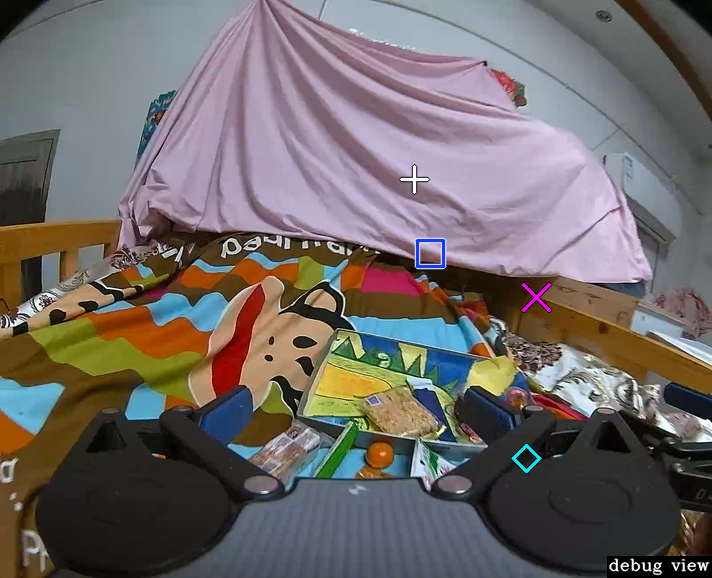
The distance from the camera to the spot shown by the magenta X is 80.2 cm.
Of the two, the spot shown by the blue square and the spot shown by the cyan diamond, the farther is the spot shown by the blue square.
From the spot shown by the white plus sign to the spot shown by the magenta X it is 45.1 cm.
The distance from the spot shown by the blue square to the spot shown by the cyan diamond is 75.4 cm.
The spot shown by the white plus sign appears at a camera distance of 77.6 cm.
